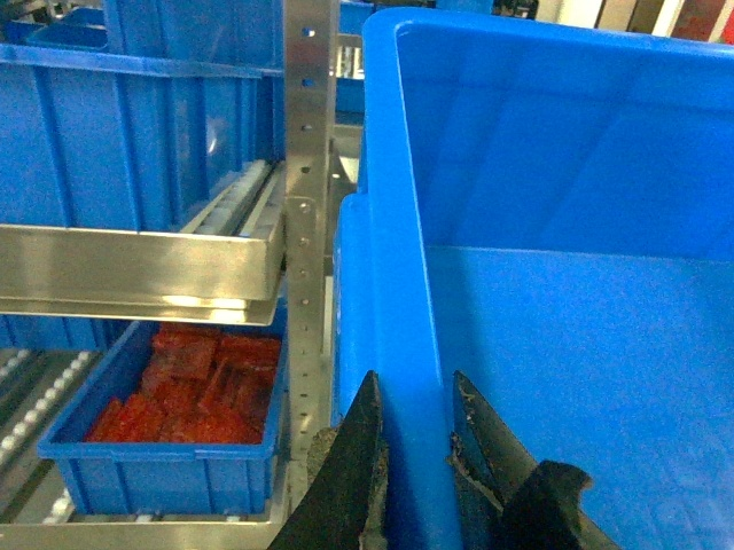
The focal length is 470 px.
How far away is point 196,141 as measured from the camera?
546mm

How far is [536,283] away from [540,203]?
56 millimetres

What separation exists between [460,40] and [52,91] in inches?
14.27

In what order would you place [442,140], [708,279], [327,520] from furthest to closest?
1. [708,279]
2. [442,140]
3. [327,520]

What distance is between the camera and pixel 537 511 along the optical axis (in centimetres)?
6.2

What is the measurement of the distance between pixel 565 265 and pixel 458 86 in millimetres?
174

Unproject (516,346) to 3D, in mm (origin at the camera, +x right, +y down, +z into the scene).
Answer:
(87, 37, 294)

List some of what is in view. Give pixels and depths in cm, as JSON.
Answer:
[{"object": "small blue bin", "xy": [173, 431], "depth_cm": 89.7}]

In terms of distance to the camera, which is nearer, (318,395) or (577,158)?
(577,158)

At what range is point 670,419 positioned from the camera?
0.28m

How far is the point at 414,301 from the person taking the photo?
0.11 metres

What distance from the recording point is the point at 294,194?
558 millimetres

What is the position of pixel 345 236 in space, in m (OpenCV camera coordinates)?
(-0.010, -0.016, 0.148)

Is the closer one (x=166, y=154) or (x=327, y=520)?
(x=327, y=520)

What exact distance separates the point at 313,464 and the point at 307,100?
476 mm

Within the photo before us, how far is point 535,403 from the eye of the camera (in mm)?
272

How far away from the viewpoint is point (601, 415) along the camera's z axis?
0.27 metres

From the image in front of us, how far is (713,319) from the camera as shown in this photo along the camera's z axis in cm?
32.6
